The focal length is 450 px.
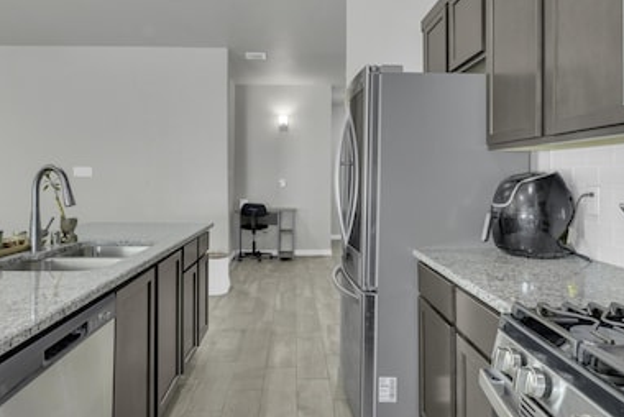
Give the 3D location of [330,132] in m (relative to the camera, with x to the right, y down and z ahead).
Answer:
(0.30, -1.28, 7.30)

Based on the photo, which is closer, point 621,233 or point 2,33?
point 621,233

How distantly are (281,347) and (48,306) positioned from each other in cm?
236

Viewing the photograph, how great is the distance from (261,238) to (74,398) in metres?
6.04

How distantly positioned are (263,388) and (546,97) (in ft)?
7.08

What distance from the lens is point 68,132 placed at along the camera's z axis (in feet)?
16.4

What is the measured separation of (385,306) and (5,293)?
4.96 feet

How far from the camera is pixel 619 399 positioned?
720 mm

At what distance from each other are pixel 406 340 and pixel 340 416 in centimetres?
61

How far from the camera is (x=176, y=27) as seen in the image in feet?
13.9

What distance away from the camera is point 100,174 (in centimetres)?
508

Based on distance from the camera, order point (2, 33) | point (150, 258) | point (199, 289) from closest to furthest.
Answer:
1. point (150, 258)
2. point (199, 289)
3. point (2, 33)

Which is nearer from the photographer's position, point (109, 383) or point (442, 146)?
point (109, 383)

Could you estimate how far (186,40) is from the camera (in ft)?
15.4

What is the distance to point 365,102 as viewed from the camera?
6.89ft

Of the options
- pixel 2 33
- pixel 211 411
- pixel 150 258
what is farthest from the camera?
pixel 2 33

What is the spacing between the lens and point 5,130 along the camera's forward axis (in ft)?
16.3

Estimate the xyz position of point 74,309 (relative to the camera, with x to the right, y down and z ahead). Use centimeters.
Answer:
(-67, 28, 127)

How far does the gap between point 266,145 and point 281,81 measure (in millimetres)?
1070

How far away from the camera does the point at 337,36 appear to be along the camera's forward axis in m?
4.52

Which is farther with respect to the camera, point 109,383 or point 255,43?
point 255,43

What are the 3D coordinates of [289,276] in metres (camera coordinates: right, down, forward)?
(-0.29, 0.85, 5.81)

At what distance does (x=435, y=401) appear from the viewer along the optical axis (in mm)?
1958
